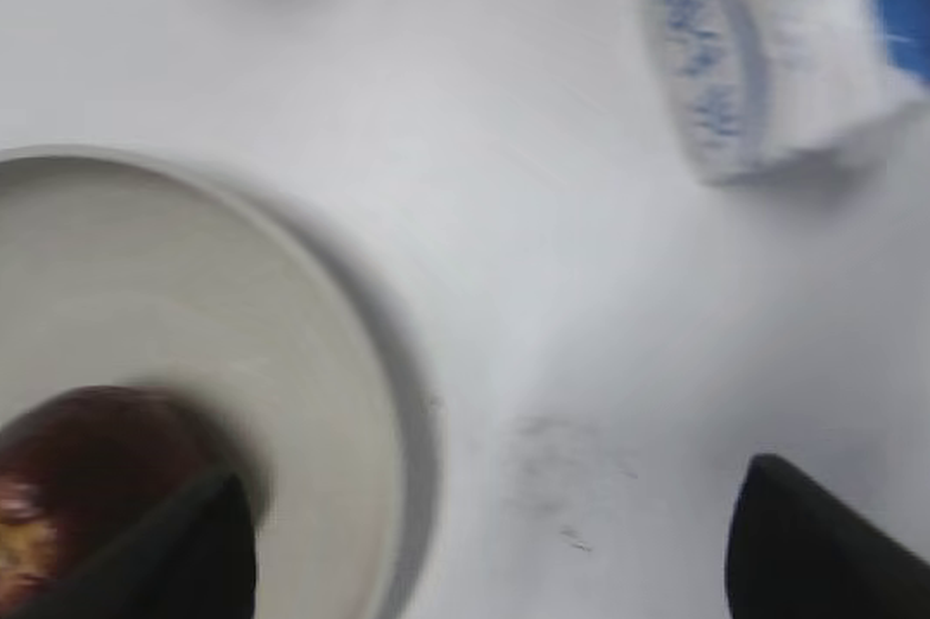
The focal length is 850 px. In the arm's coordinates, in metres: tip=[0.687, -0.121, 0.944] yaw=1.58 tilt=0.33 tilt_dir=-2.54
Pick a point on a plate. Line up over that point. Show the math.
Plate: at (293, 405)
Going straight down, the gripper lands at: (573, 366)
Error right in the picture ≈ -0.087 m
Error up in the picture ≈ -0.013 m
Picture right, in the arm's axes = (cos(yaw), sin(yaw)) = (cos(1.58), sin(1.58)) = (-0.009, 1.000)
Picture up, in the arm's axes = (-sin(yaw), cos(yaw)) = (-1.000, -0.009)
Move = error right * picture right + error up * picture up = -0.087 * (-0.009, 1.000) + (-0.013) * (-1.000, -0.009) = (0.014, -0.087) m
Target = tip + move = (0.687, -0.121) + (0.014, -0.087) = (0.701, -0.208) m
Length of the move = sqrt(0.014^2 + (-0.087)^2) = 0.088 m
Lined up to begin with (within 0.02 m)? 0.088 >= 0.02, so no
